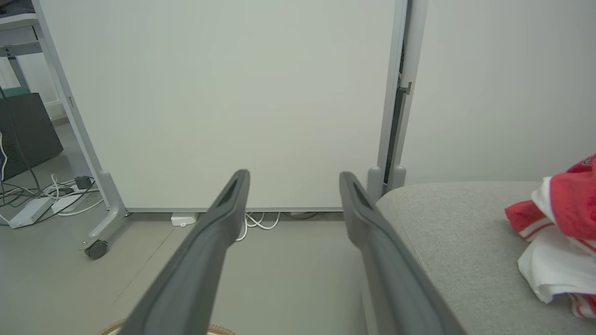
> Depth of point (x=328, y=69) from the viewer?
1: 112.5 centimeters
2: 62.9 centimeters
2: 62.9 centimeters
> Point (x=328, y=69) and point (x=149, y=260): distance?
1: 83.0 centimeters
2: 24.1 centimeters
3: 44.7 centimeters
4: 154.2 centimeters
1: 83.0 centimeters
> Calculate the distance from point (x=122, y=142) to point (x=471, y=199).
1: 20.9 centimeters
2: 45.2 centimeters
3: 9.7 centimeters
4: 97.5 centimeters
4: 97.5 centimeters
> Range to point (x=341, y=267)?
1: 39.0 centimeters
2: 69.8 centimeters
2: 69.8 centimeters
